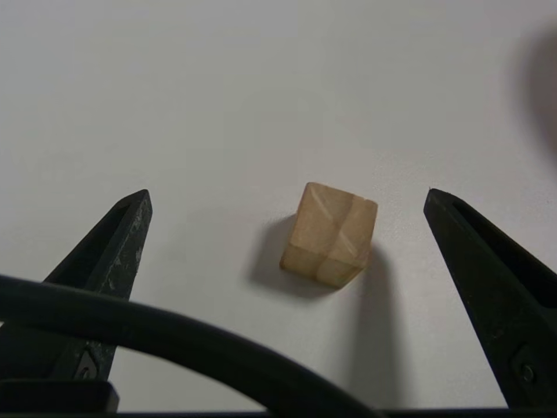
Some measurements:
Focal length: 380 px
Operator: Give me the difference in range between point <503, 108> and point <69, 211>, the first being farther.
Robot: by 46 millimeters
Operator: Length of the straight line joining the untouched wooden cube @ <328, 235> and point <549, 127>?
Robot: Best guess: 144 millimeters.
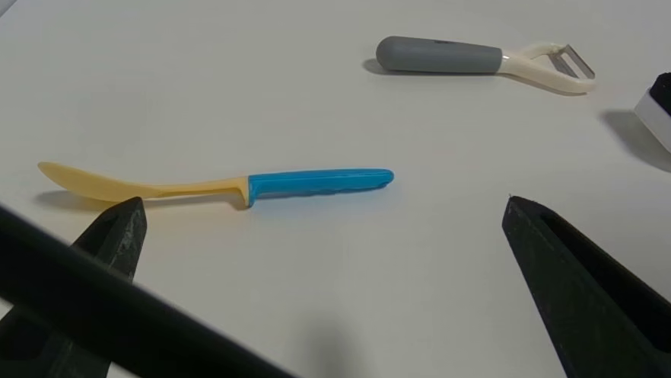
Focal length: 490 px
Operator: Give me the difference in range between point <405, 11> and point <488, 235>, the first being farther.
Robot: by 202 millimeters
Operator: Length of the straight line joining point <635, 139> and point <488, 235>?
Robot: Best guess: 132 millimeters.
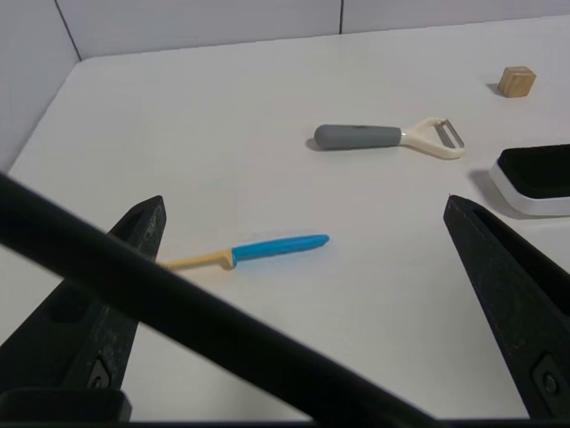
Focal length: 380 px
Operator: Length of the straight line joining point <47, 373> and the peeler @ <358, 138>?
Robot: Best guess: 349 millimeters.
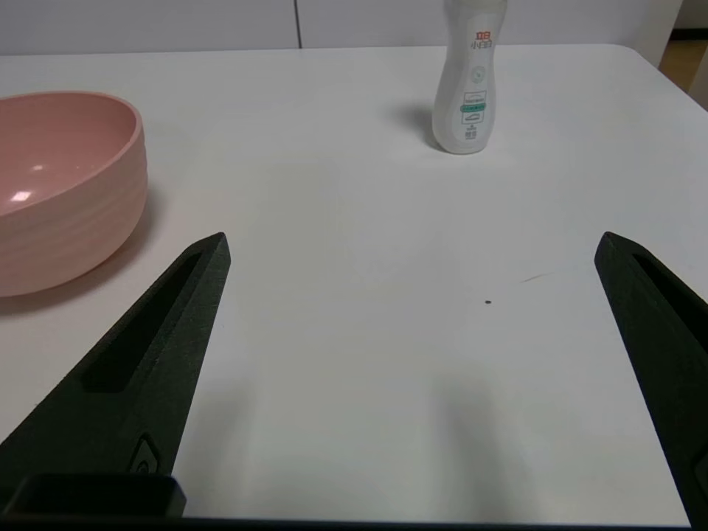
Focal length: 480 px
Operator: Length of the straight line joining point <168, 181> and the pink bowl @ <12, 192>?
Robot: Best guess: 98 millimeters.
